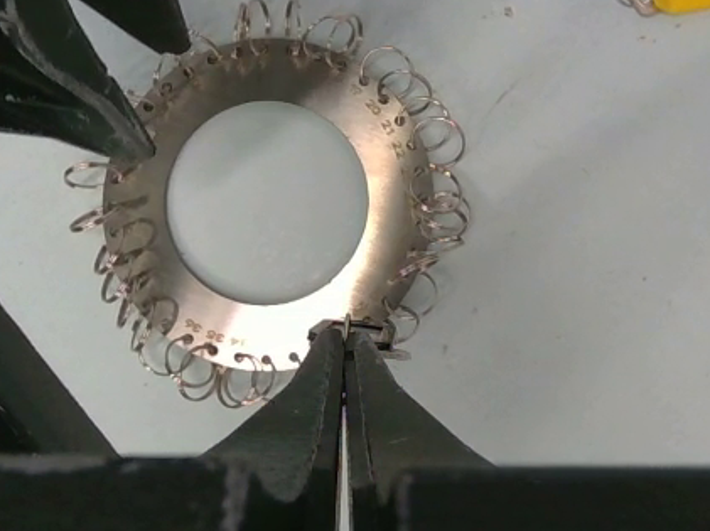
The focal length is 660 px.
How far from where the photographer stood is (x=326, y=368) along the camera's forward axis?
0.115 meters

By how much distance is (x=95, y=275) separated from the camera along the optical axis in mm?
279

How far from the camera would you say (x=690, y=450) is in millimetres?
270

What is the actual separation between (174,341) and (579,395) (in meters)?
0.169

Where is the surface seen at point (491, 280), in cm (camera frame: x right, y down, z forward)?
(5.7, 0.6, 27.5)

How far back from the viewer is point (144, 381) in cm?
27.7

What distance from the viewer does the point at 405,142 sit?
0.908ft

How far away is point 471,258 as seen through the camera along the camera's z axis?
27.5cm

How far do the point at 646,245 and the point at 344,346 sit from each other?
0.189m

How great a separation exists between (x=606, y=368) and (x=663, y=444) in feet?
0.128

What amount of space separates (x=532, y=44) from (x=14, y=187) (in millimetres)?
229

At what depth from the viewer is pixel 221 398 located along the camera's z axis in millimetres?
276

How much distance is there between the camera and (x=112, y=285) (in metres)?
0.278

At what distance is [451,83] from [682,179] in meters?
0.104

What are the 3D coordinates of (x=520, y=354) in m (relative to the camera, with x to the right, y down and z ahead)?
(0.068, 0.037, 0.273)

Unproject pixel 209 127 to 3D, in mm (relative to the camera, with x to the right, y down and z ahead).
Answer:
(-62, -59, 280)

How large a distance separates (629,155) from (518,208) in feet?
0.169

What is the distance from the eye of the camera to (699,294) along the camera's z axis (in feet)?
0.894
